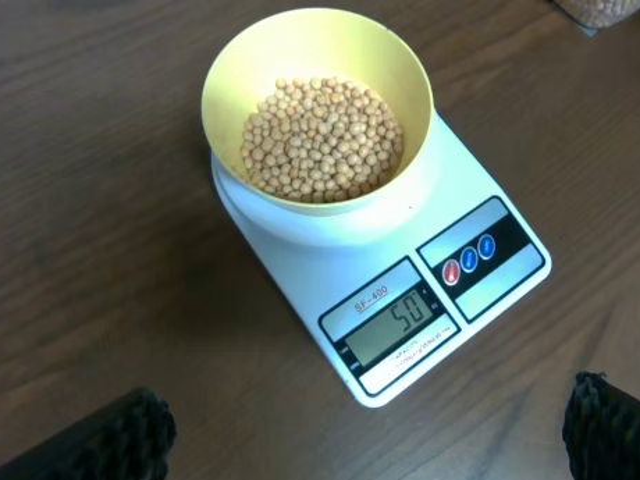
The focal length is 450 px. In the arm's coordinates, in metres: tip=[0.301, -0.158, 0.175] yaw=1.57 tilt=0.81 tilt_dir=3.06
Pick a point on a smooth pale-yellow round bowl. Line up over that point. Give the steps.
Smooth pale-yellow round bowl: at (306, 43)
Where the gripper would land: (342, 415)
Offset right in the picture ≈ -0.027 m
Offset up in the picture ≈ 0.204 m
Picture right, in the arm's axes = (cos(yaw), sin(yaw)) = (cos(1.57), sin(1.57)) = (0.001, 1.000)
Picture up, in the arm's axes = (-sin(yaw), cos(yaw)) = (-1.000, 0.001)
Move = offset right × picture right + offset up × picture up = -0.027 × (0.001, 1.000) + 0.204 × (-1.000, 0.001) = (-0.204, -0.027) m
Target = tip + move = (0.301, -0.158) + (-0.204, -0.027) = (0.097, -0.185) m
Distance to move = √((-0.204)² + (-0.027)²) = 0.206 m
Lined up already (within 0.02 m)? 0.206 ≥ 0.02, so no
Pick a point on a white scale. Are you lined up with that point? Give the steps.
White scale: at (400, 273)
Where the gripper would land: (342, 415)
Offset right in the picture ≈ 0.032 m
Offset up in the picture ≈ 0.081 m
Picture right, in the arm's axes = (cos(yaw), sin(yaw)) = (cos(1.57), sin(1.57)) = (0.001, 1.000)
Picture up, in the arm's axes = (-sin(yaw), cos(yaw)) = (-1.000, 0.001)
Move = offset right × picture right + offset up × picture up = 0.032 × (0.001, 1.000) + 0.081 × (-1.000, 0.001) = (-0.081, 0.032) m
Target = tip + move = (0.301, -0.158) + (-0.081, 0.032) = (0.220, -0.126) m
Distance to move = √((-0.081)² + 0.032²) = 0.087 m
Lined up (within 0.02 m)? 0.087 ≥ 0.02, so no
